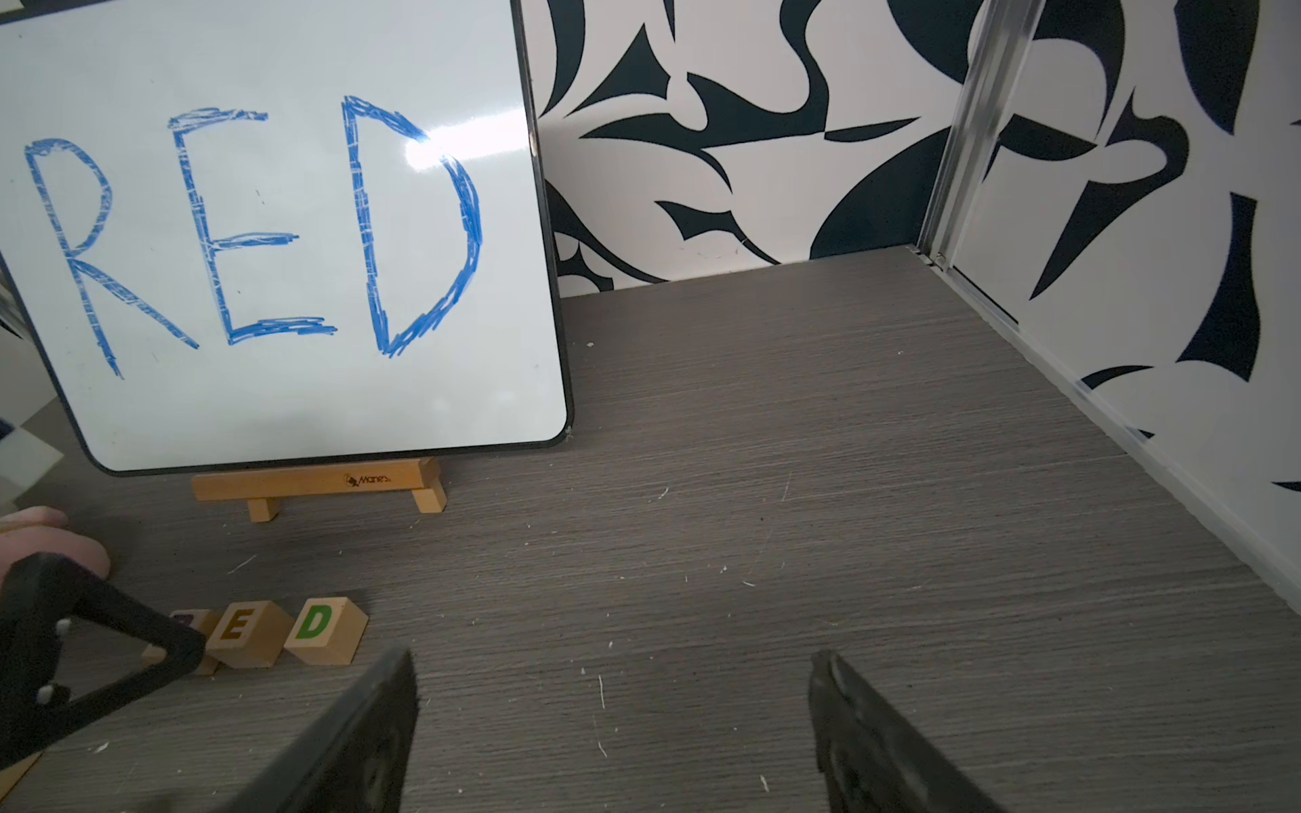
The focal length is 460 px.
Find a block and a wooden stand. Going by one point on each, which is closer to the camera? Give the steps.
Block: at (327, 631), depth ≈ 29.3 cm
Wooden stand: at (259, 486), depth ≈ 36.1 cm
Compare the depths: 29.3 < 36.1
Closer: block
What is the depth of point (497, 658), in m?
0.29
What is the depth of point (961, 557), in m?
0.29
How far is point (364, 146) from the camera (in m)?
0.29
